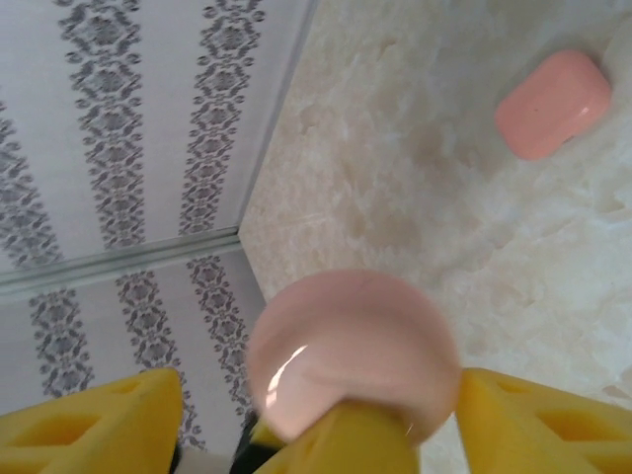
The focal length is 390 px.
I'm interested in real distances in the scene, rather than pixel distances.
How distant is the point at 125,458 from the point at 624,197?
258 millimetres

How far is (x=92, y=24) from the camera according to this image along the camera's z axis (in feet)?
1.22

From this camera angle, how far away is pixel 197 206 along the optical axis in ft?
2.34

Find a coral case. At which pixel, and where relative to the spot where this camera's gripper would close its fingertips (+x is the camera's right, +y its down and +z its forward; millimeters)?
(553,104), offset (132, -112, 122)

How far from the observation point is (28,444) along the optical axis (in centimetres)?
6.3

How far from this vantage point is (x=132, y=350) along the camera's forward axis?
2.221 ft

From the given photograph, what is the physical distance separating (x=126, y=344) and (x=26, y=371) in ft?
0.48

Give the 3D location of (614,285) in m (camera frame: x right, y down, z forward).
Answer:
(0.175, 0.026, 0.226)

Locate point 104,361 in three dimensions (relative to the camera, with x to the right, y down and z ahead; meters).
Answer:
(-0.359, 0.205, 0.653)

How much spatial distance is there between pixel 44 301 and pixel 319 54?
2.016 ft

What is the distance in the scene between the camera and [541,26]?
23.0 cm

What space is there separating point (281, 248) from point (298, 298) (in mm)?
528

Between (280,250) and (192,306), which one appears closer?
(280,250)

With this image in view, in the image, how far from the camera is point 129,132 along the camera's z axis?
0.50 m

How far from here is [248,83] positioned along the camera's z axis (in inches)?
20.18

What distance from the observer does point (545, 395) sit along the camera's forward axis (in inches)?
2.93

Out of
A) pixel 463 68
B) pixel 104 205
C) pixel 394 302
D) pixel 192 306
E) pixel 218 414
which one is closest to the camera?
pixel 394 302
